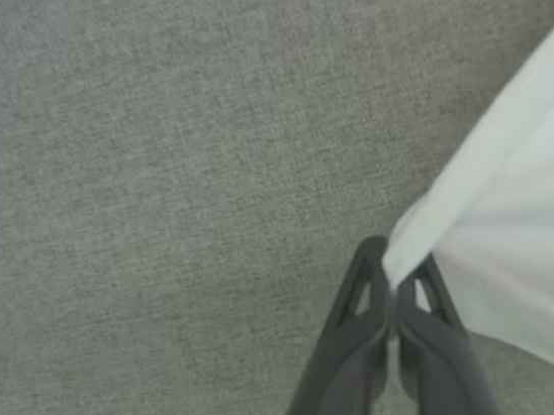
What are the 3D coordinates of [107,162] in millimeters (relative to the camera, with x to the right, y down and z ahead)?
(-42, -12, 135)

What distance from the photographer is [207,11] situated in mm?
123

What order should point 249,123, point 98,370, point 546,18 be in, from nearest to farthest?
1. point 546,18
2. point 249,123
3. point 98,370

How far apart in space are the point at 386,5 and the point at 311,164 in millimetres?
40

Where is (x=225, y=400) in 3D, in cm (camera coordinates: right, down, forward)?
(-1.3, 5.0, 13.1)

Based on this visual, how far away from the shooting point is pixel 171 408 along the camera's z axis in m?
0.137

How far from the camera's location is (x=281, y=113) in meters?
0.119

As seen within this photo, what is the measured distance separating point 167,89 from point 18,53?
4.3cm

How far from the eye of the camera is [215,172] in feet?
0.412

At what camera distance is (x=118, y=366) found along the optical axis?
14.0cm

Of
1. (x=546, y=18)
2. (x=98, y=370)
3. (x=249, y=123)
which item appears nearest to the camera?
(x=546, y=18)

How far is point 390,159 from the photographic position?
111mm

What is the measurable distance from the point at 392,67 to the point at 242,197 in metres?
0.047

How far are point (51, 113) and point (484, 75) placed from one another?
0.109 metres

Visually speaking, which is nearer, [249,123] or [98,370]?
[249,123]

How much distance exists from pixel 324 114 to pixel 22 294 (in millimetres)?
97

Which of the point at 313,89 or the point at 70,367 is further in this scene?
the point at 70,367

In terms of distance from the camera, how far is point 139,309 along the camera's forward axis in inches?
5.37

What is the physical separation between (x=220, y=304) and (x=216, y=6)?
73 mm

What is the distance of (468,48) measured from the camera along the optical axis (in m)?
0.104

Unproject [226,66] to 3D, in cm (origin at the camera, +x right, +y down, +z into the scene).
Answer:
(-1.1, -3.4, 12.2)

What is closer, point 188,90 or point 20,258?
point 188,90

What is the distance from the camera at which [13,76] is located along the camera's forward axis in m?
0.143
